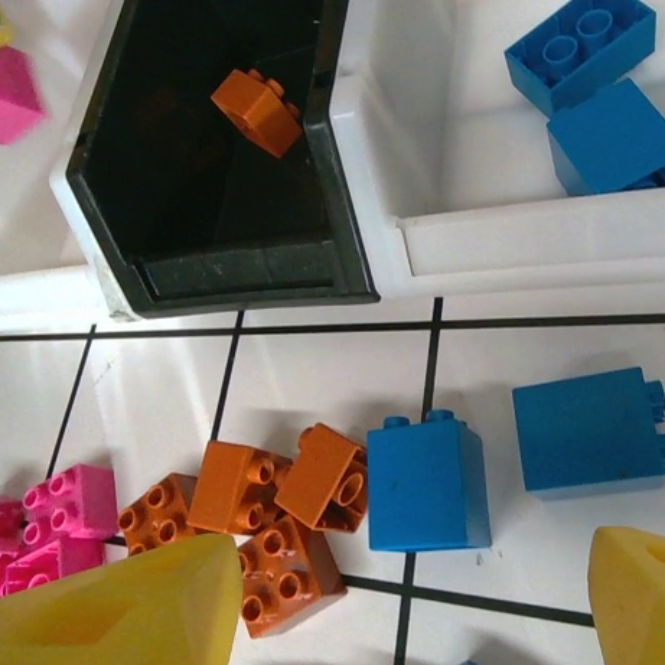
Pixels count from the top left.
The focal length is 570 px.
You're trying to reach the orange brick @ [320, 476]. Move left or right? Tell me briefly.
That's left.
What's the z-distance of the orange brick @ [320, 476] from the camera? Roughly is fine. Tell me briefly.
Depth: 19 cm.
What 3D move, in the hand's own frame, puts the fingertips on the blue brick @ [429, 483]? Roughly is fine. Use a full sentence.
Move the gripper 1 cm right, 4 cm down and 7 cm forward.
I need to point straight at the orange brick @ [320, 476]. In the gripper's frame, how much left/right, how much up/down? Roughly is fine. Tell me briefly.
Go 3 cm left and 5 cm down.
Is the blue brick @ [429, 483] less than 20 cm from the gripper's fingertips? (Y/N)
Y
